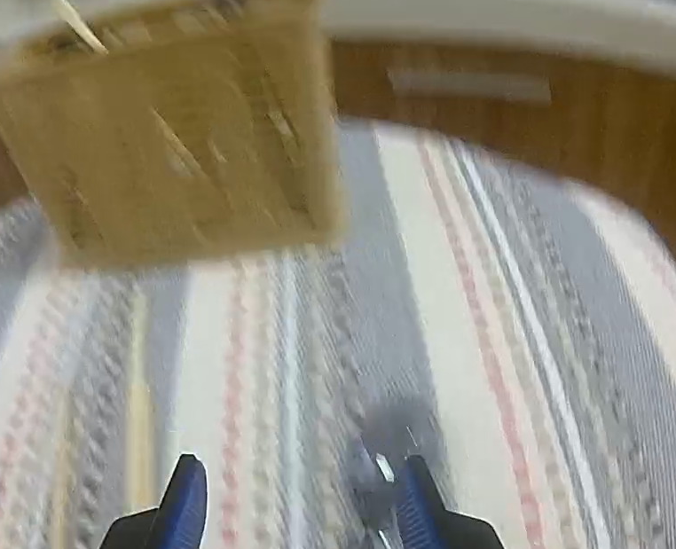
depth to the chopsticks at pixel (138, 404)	25.1 cm.
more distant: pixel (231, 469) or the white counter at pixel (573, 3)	The white counter at pixel (573, 3).
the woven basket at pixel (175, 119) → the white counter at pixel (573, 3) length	32.7 cm.
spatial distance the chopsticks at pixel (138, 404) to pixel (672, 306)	29.0 cm.
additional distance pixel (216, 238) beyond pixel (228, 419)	6.8 cm.
